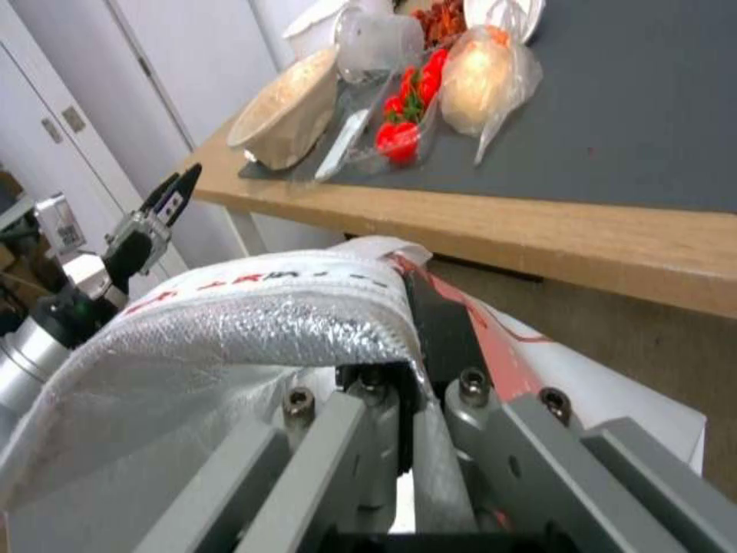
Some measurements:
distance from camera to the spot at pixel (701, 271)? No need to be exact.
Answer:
178 mm
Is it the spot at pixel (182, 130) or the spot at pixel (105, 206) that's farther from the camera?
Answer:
the spot at pixel (182, 130)
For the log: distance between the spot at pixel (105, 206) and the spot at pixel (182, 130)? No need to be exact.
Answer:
312 mm
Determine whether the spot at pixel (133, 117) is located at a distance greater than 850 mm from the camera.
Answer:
yes
